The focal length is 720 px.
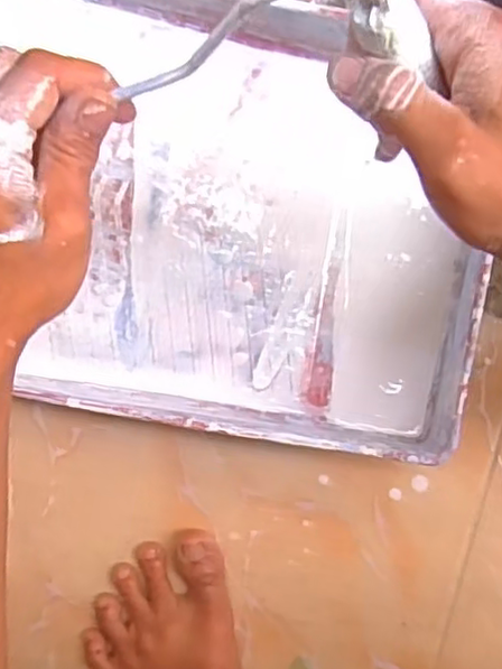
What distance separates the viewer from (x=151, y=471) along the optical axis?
55.4cm

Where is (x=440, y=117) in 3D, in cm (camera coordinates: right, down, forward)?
(7.1, -7.9, 26.6)

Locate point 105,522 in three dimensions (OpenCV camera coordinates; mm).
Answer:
(-109, 147, 556)

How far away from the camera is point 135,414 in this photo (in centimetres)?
47.1

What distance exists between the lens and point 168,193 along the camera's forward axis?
0.513 m

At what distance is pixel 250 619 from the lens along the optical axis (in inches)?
21.70

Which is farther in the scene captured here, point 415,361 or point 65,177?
point 415,361

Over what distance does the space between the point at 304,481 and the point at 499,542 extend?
162mm

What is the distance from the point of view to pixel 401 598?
53.7 centimetres

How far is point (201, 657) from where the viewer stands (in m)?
0.512

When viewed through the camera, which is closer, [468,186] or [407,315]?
[468,186]

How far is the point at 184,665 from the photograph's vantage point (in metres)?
0.512

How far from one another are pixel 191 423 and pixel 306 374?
96 mm

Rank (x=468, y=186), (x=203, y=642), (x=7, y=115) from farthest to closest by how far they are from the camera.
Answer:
1. (x=203, y=642)
2. (x=7, y=115)
3. (x=468, y=186)

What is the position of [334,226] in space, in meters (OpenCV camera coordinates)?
(0.062, -0.076, 0.522)

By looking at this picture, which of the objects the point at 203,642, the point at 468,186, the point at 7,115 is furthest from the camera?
the point at 203,642

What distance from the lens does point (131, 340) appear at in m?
0.515

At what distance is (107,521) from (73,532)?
1.04 inches

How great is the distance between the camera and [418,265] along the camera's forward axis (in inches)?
20.72

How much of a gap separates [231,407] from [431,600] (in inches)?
8.76

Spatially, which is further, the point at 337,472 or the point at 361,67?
the point at 337,472

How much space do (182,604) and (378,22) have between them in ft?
1.387

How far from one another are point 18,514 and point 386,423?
0.285 m
